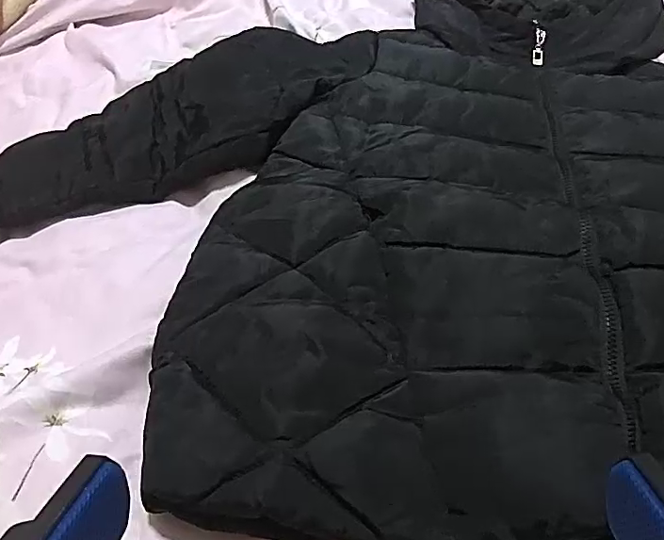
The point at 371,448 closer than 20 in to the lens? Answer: yes
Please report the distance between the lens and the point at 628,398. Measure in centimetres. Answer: 26.9
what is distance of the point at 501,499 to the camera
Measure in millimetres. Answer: 234
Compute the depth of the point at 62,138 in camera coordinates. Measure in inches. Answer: 19.0
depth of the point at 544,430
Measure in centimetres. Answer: 25.8
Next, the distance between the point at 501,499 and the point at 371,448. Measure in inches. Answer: 2.5
